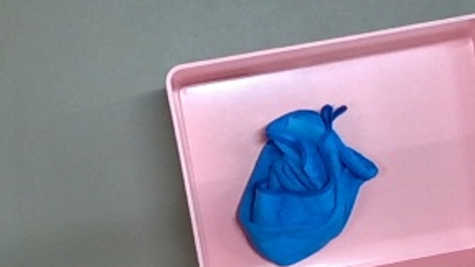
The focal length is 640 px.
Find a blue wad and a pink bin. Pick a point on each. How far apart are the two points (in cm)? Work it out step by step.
Blue wad: at (299, 196), depth ~ 61.4 cm
Pink bin: at (457, 213), depth ~ 65.2 cm
Difference across the image ~ 17.0 cm
Depth difference = 65.2 - 61.4 = 3.8 cm
Straight-line distance = sqrt(difference across the image**2 + depth difference**2) = sqrt(17.0**2 + 3.8**2) = 17.4 cm
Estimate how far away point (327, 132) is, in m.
0.609
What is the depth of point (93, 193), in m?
0.641
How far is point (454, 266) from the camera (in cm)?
62.3
